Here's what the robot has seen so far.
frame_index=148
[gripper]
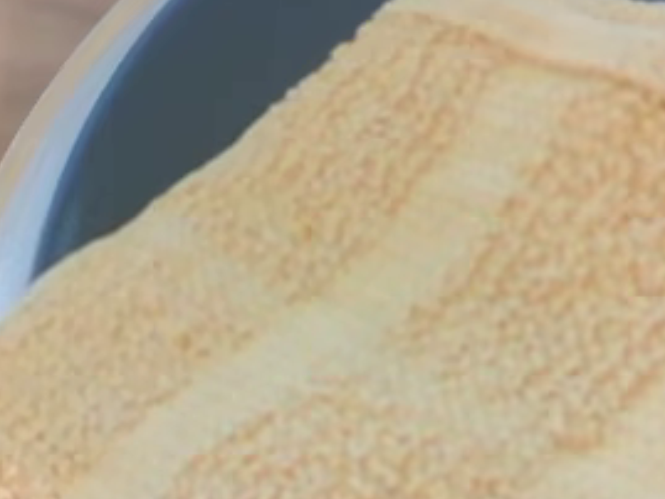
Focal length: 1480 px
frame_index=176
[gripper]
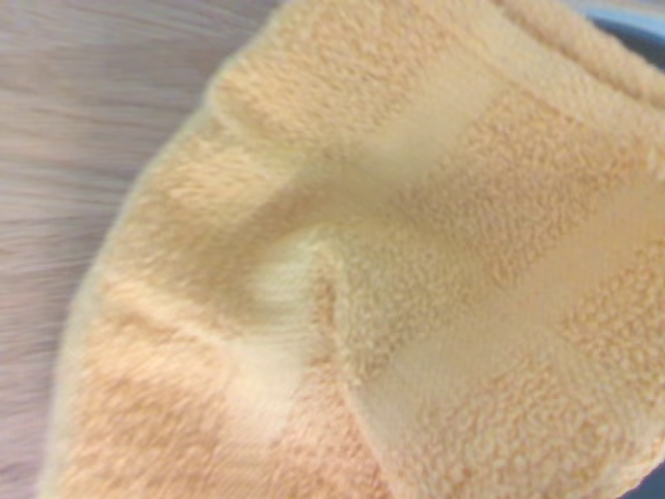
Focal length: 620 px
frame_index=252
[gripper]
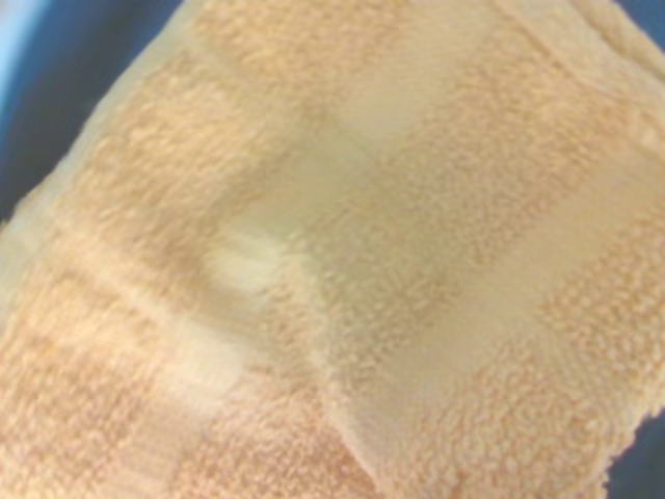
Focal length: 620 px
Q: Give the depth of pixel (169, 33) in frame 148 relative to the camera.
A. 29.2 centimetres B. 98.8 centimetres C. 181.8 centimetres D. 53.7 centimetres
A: A
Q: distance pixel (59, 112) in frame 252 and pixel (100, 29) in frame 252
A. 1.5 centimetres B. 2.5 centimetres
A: B
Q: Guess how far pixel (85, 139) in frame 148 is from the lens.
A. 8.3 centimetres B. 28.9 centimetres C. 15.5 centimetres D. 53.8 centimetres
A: B
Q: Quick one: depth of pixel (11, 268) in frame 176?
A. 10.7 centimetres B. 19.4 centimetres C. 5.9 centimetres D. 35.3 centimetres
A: B
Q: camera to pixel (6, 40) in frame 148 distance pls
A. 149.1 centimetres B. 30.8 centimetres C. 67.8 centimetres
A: B
